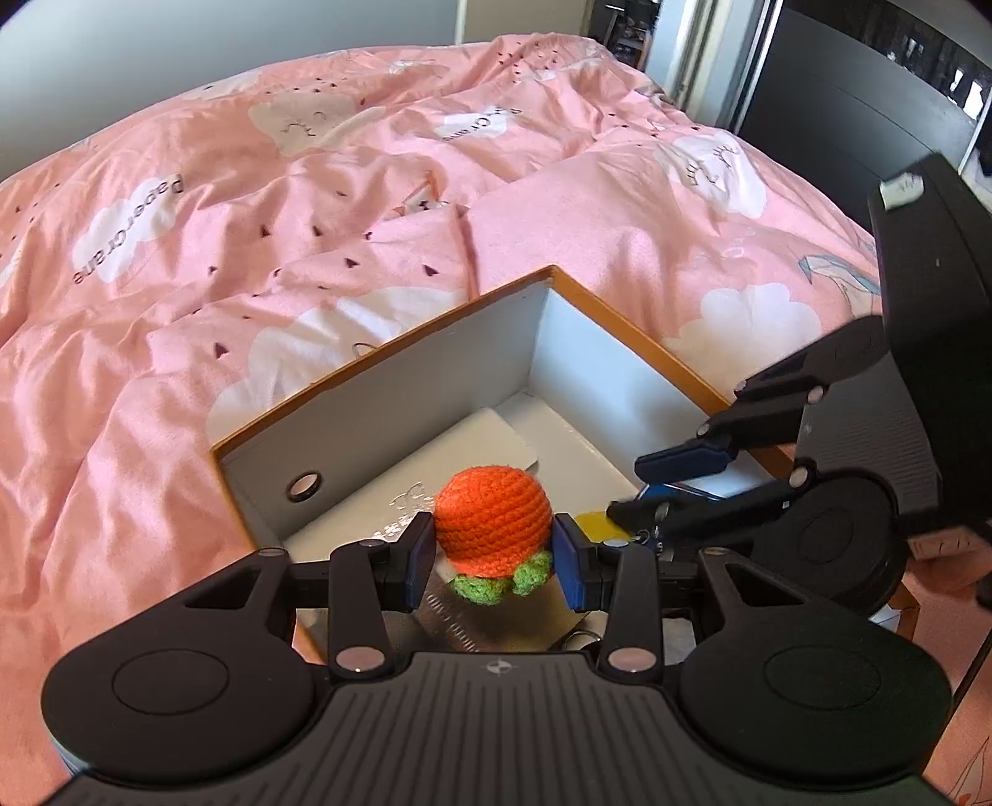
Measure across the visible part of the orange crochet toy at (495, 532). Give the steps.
Real span ≈ 4.5 cm
Endpoints: (485, 466), (505, 596)
Span in pixels = √((505 - 485)² + (596 - 466)²) = 132 px
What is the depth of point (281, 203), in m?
0.406
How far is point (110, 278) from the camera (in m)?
0.354
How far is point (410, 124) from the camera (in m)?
0.598
